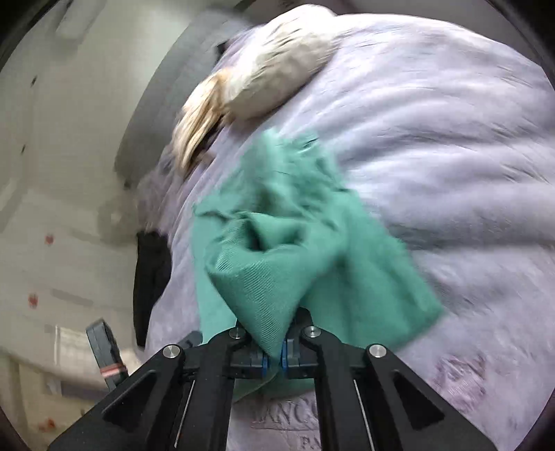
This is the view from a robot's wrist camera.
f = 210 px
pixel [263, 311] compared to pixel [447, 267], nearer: pixel [263, 311]
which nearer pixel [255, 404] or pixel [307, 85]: pixel [255, 404]
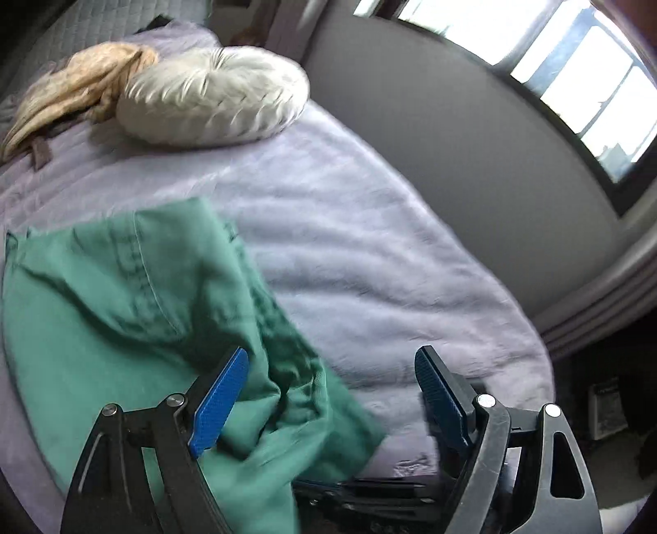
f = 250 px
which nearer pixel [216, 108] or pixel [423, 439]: pixel [423, 439]
